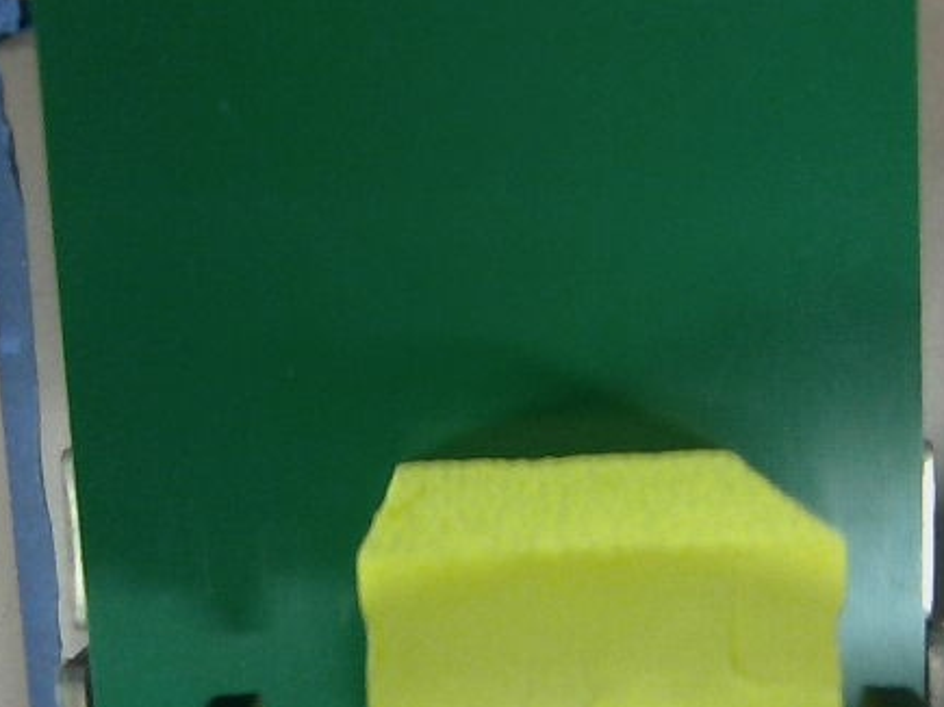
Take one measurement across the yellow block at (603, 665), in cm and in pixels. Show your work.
Real span ~ 6.3 cm
Endpoints: (367, 669), (840, 662)
Apparent span = sqrt((840 - 367)**2 + (669 - 662)**2) = 473 px
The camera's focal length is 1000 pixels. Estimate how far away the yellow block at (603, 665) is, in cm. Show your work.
Depth = focal length * real span / apparent span = 1000 * 6.3 / 473 = 13.3 cm
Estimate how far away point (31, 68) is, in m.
0.243
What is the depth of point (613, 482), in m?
0.161
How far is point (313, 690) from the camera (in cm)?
18.1
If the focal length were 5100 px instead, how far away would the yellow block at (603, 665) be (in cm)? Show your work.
Depth = focal length * real span / apparent span = 5100 * 6.3 / 473 = 67.9 cm
